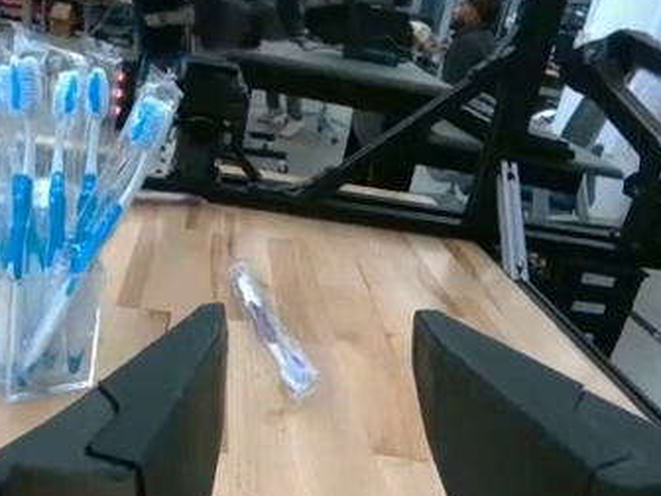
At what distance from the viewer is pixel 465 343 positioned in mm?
94

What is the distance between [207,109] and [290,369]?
1.192 ft

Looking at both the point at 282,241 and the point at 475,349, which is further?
the point at 282,241

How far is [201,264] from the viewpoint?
1.514ft

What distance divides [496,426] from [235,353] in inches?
12.14

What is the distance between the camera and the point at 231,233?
1.705ft

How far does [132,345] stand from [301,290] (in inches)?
5.48

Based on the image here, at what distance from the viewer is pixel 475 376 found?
84 millimetres

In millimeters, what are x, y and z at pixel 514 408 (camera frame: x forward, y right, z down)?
(75, 20, 18)

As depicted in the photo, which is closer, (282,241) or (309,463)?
(309,463)

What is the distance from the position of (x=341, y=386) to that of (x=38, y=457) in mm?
323

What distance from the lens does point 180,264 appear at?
0.45 m

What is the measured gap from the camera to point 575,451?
0.213 feet

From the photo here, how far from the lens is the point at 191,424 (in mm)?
78

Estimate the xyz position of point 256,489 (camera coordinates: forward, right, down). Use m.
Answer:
(0.292, -0.034, 0.109)

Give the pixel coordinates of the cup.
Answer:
(32,331)

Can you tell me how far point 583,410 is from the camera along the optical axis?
0.07 metres

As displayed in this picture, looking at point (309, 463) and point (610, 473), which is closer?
point (610, 473)
